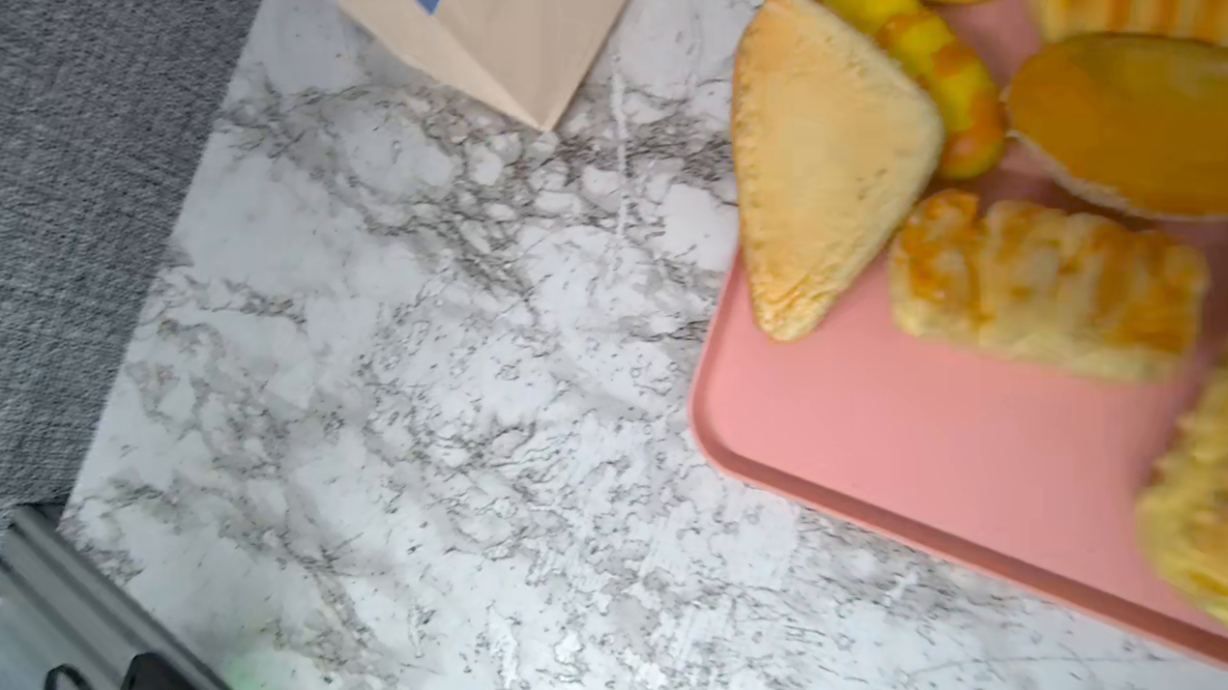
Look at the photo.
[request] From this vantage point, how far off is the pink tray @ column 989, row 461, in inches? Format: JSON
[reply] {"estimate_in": 11.4}
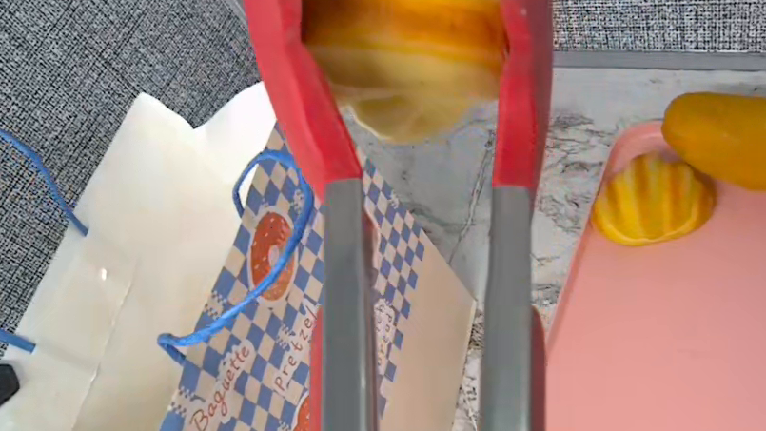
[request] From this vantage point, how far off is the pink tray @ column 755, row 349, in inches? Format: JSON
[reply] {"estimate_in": 18.2}
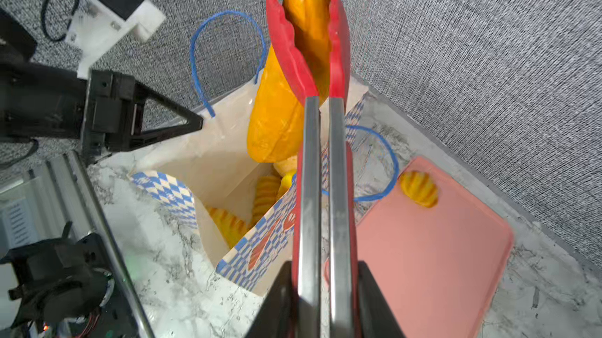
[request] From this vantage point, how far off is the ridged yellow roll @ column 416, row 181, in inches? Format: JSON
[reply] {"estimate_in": 21.0}
